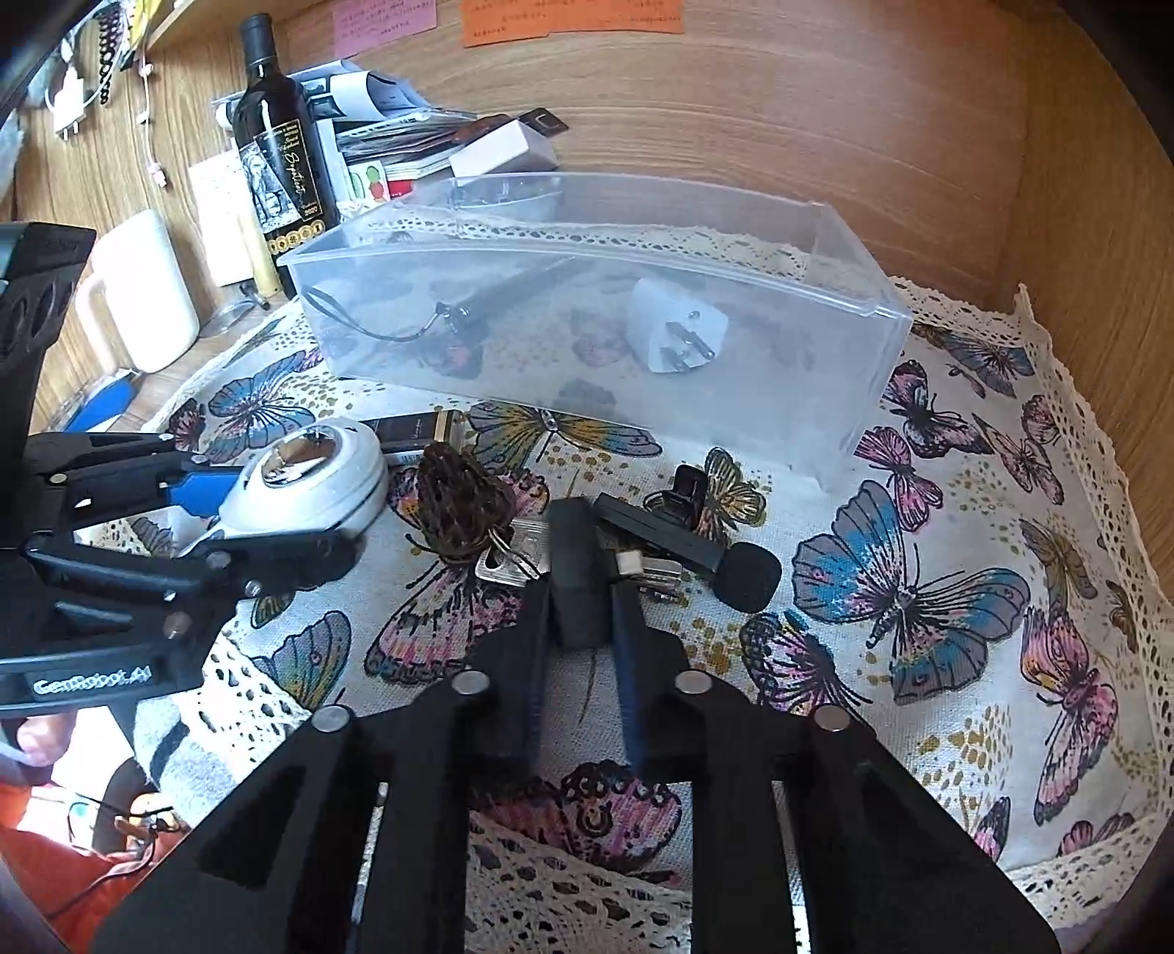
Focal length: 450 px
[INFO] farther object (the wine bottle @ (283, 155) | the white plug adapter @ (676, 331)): wine bottle
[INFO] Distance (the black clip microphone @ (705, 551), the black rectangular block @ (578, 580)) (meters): 0.037
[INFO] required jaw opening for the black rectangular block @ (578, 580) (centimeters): 1.7
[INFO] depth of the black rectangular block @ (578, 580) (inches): 4.5
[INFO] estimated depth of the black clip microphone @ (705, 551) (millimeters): 122
